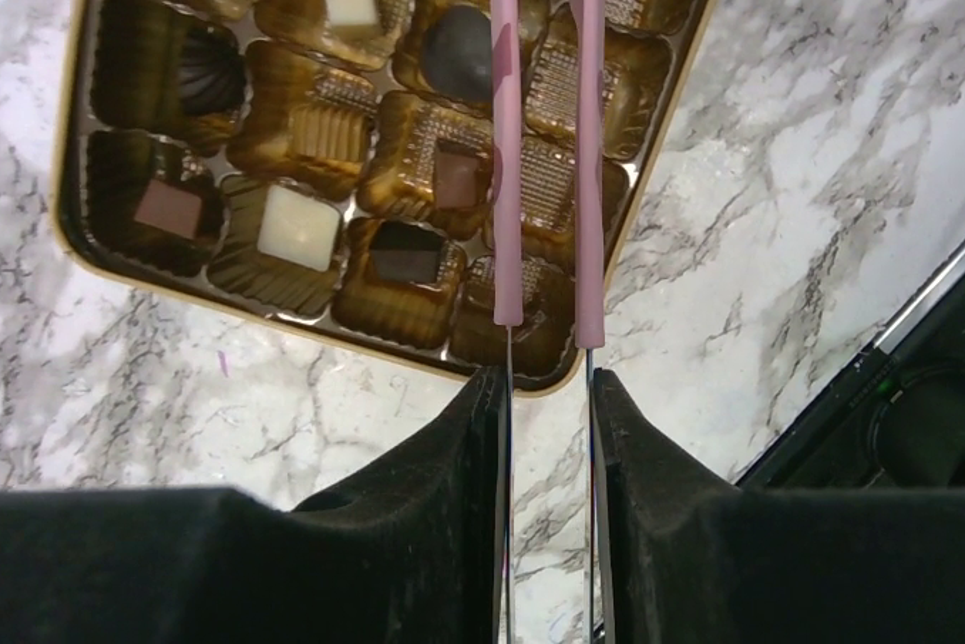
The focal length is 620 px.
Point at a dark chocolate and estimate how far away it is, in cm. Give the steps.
Location: (456, 53)
Opposite edges: (456, 6), (456, 97)
Apparent span = 97 - 6 = 91 px
Physical span: about 3.1 cm
Depth = focal length * physical span / apparent span = 620 * 3.1 / 91 = 21.1 cm
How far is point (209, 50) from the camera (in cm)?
20.8
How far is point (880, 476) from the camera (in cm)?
30.5
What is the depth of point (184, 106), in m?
0.210
